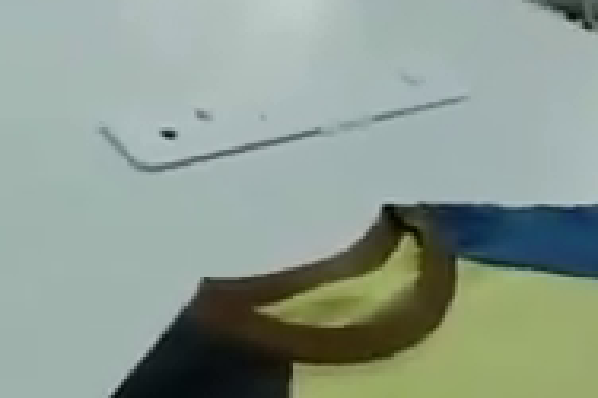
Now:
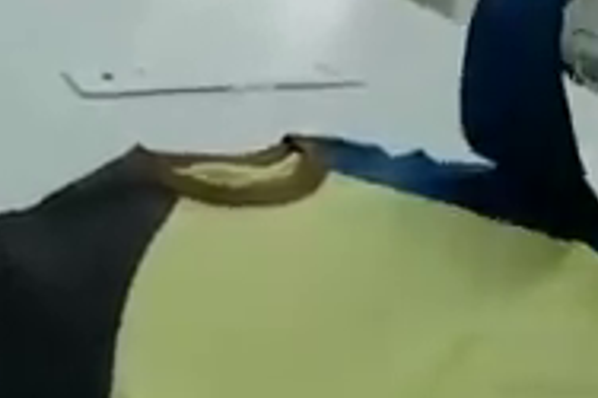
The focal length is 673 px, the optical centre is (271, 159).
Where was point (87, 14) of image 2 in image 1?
[111, 29]
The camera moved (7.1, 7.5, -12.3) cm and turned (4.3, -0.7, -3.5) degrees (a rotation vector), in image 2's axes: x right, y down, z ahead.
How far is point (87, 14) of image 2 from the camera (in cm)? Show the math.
In image 1: (111, 29)
Lens distortion: too large to triangulate
Depth ~ 65.9 cm
